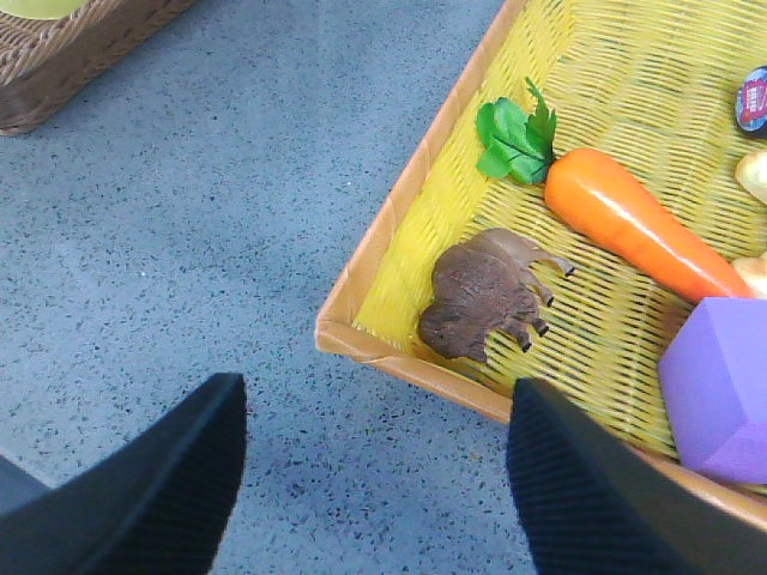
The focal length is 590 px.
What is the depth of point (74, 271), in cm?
32.3
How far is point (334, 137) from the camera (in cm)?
39.1
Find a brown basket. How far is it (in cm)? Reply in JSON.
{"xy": [49, 56], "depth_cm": 36.2}
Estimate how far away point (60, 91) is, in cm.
37.9
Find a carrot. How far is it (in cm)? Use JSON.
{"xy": [592, 192], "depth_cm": 32.4}
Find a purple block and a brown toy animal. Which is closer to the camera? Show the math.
Purple block: at (712, 368), depth: about 24.0 cm
Brown toy animal: at (483, 278), depth: about 28.5 cm
Depths: 24.0 < 28.5
Answer: purple block
